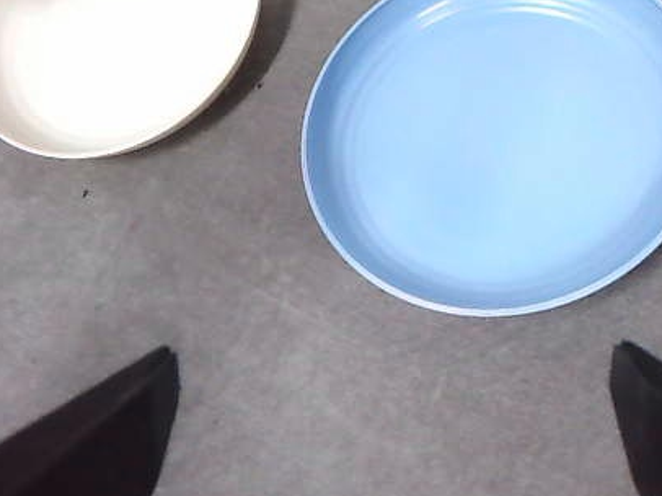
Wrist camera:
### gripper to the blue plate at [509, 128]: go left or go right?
Right.

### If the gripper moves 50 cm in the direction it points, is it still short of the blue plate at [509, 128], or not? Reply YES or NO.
NO.

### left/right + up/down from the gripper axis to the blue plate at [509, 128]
5.9 cm right, then 3.4 cm down.

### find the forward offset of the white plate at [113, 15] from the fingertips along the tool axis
Around 39.4 cm.

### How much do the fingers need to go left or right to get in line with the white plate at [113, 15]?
18.6 cm left.

